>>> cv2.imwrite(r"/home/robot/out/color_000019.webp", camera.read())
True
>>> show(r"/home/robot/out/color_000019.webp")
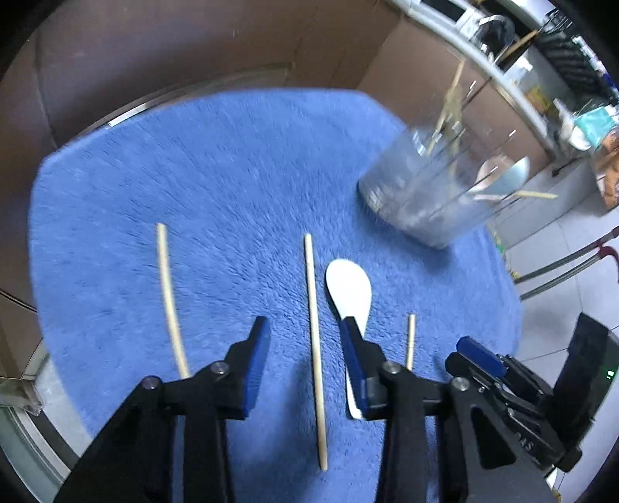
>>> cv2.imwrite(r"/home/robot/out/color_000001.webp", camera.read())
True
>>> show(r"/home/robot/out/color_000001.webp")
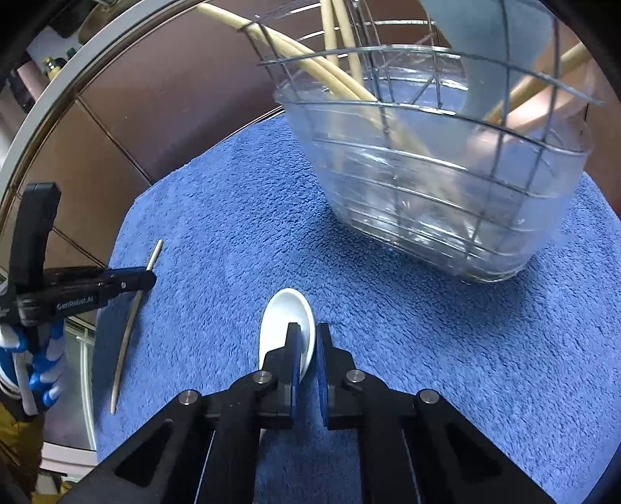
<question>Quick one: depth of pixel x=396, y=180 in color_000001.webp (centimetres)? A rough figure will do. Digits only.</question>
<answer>9</answer>
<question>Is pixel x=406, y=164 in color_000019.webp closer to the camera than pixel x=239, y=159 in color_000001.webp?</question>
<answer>Yes</answer>
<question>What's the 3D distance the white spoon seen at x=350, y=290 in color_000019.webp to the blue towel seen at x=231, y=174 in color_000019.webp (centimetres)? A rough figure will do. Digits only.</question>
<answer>15</answer>
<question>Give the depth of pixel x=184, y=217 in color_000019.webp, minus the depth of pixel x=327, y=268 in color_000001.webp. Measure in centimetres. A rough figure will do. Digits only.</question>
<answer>2</answer>
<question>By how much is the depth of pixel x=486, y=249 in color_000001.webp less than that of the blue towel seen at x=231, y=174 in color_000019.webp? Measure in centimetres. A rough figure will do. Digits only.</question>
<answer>12</answer>
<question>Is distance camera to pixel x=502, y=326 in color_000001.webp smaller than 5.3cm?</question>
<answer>No</answer>
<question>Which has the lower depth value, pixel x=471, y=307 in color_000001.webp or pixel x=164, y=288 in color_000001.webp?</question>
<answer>pixel x=471, y=307 in color_000001.webp</answer>
